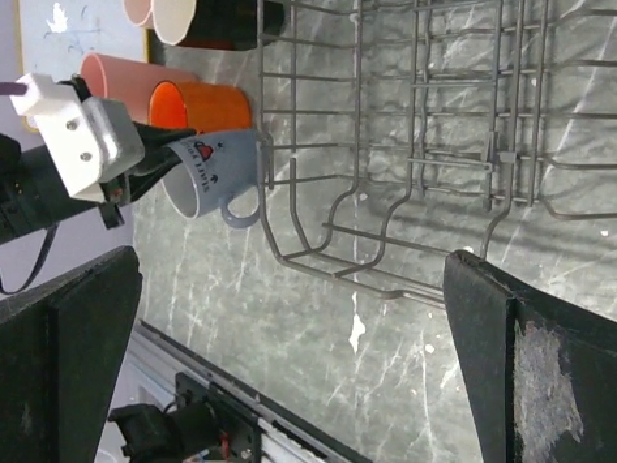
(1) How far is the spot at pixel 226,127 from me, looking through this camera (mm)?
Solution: 544 mm
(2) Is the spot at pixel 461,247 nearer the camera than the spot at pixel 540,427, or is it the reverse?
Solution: the spot at pixel 540,427
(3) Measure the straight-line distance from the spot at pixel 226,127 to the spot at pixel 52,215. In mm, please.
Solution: 226 mm
